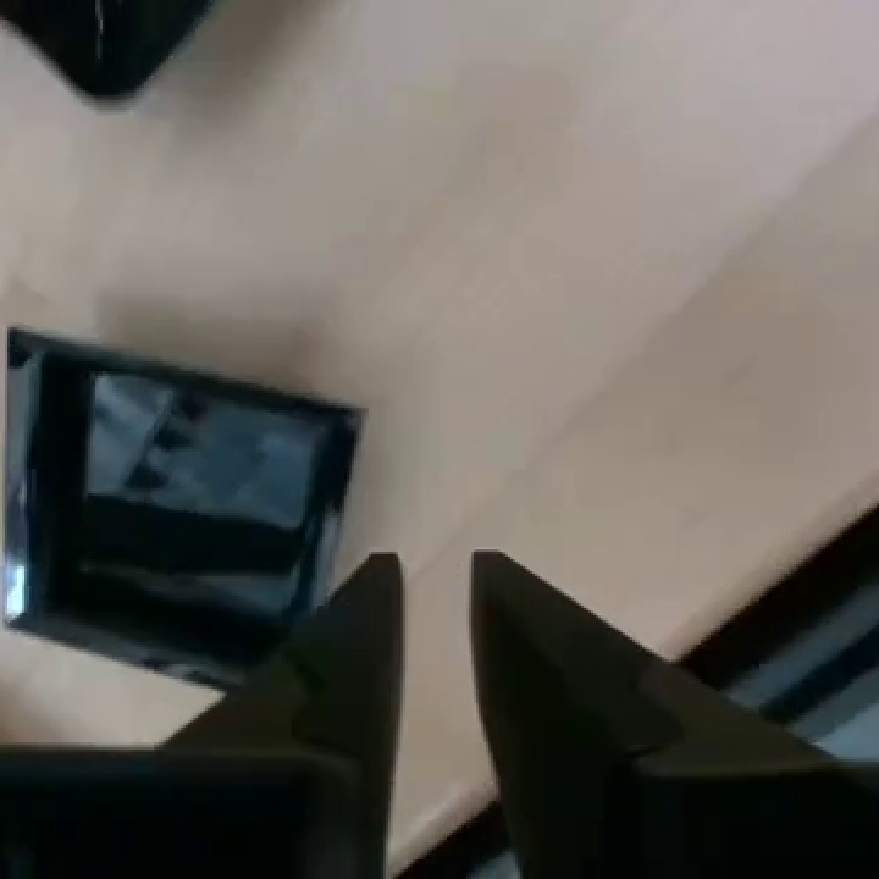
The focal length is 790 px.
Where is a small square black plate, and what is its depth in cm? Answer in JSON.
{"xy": [174, 465], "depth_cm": 14.8}
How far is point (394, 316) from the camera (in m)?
0.134
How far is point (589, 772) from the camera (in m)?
0.055
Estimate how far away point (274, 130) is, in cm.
12.9
